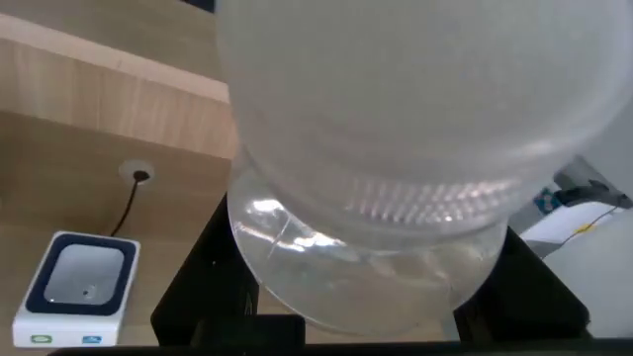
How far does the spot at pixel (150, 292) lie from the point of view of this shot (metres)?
about 0.438 metres
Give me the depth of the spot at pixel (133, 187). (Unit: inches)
about 20.7 inches
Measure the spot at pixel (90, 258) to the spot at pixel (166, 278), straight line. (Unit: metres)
about 0.101 metres
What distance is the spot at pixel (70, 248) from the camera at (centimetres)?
about 40.0 centimetres
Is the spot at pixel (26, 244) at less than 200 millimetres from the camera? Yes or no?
no
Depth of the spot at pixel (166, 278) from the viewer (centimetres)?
about 46.2 centimetres
